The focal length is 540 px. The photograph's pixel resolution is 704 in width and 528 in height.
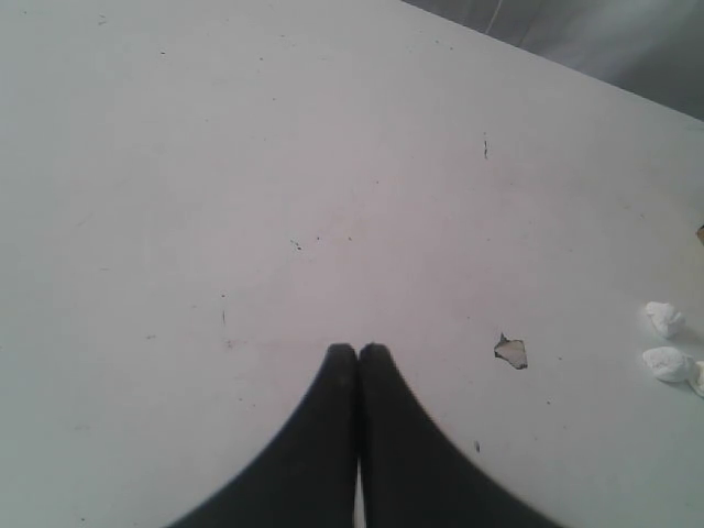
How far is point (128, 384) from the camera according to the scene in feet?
0.77

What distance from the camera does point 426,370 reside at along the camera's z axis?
0.946 ft

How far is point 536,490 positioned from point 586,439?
0.162 ft

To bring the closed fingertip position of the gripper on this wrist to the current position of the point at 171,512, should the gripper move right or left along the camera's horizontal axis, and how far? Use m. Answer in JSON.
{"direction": "left", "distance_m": 0.069}

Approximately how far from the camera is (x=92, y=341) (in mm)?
244

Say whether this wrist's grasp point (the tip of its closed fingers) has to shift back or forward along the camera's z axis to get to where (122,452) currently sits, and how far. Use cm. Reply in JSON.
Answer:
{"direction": "forward", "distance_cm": 9.6}

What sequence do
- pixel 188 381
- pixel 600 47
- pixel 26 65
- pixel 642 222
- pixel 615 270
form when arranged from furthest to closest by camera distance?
1. pixel 600 47
2. pixel 642 222
3. pixel 615 270
4. pixel 26 65
5. pixel 188 381

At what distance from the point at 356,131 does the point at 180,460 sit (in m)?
0.28

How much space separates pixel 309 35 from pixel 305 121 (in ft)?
0.49

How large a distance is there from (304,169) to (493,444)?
21.1 centimetres

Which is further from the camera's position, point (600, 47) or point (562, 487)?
point (600, 47)

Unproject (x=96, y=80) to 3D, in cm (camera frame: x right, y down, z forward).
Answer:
(-17.5, -10.9, 37.6)

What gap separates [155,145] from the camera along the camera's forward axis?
34.7 cm

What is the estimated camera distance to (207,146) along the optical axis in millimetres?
363

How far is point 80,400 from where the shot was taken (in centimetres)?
22.5

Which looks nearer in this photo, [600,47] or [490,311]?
[490,311]

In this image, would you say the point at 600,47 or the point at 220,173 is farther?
the point at 600,47

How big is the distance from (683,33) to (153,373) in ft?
2.48

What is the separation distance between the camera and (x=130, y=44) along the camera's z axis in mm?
420

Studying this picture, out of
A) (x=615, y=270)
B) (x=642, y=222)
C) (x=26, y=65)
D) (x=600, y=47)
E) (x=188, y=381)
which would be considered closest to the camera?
(x=188, y=381)

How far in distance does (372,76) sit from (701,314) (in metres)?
0.33

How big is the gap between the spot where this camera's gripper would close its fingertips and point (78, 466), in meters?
0.15

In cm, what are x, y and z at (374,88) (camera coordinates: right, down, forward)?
(2.2, -13.7, 49.0)

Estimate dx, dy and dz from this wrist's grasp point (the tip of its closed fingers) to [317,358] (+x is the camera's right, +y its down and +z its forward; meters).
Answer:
(-0.018, 0.028, 0.153)

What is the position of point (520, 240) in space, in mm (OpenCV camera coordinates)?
(125, 1, 397)

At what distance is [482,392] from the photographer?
0.29 metres

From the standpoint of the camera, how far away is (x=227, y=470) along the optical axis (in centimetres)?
22.2
